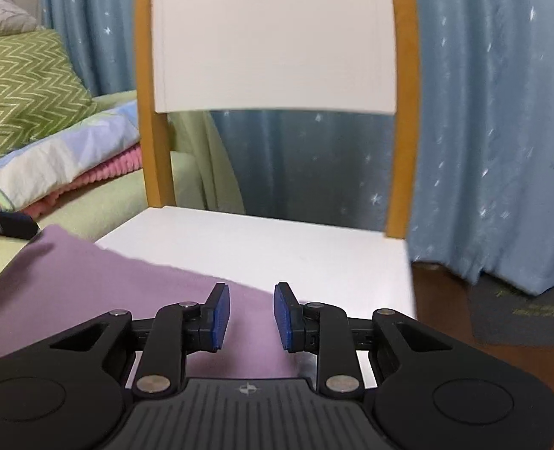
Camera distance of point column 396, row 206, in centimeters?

Around 36 centimeters.

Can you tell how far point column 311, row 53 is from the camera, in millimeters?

Around 332 millimeters.

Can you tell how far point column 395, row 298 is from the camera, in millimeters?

Around 283 millimeters.

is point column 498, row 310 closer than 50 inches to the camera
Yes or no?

Yes.

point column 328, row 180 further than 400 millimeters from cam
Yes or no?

Yes.

